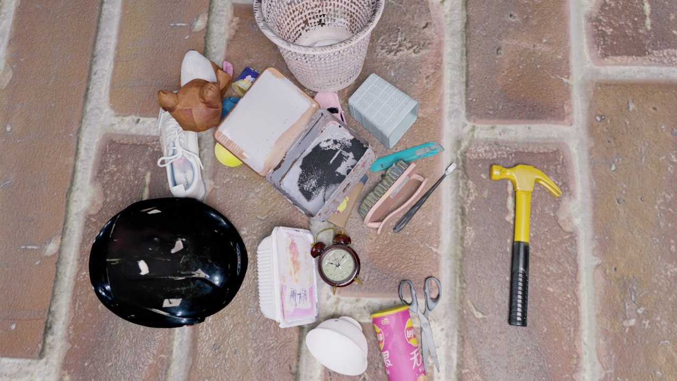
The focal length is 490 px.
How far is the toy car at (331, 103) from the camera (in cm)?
97.6
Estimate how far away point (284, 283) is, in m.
0.853
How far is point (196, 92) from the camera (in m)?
0.867
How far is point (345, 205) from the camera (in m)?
0.931
